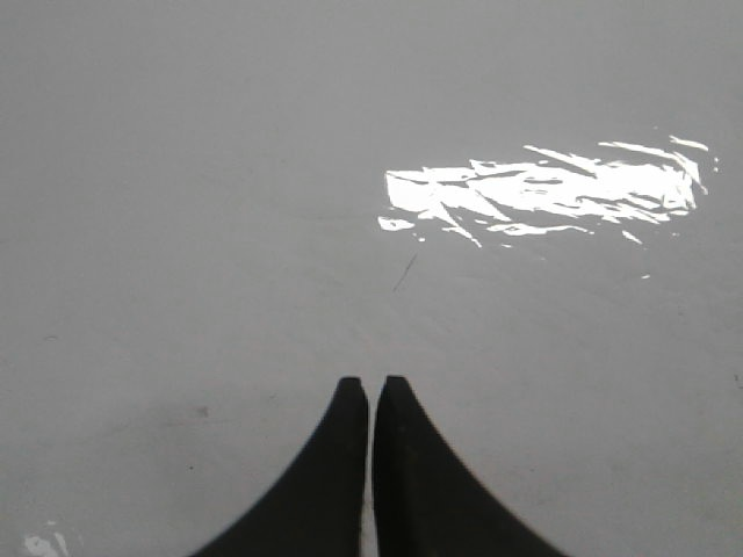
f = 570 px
<question>how far left right up down to get on the glare located at x=545, y=193
Give it in mm. A rough figure will do.</question>
<answer>Right: 71 mm and up: 15 mm</answer>
<question>What's the straight-line gap from fingertip to the short thin dark stroke located at x=403, y=274 (mm)? A rough figure will do.</question>
<answer>102 mm</answer>
<question>How far is the glare located at x=545, y=193 from me, looking through this camera (mm)? A rough figure will do.</question>
<answer>229 mm</answer>
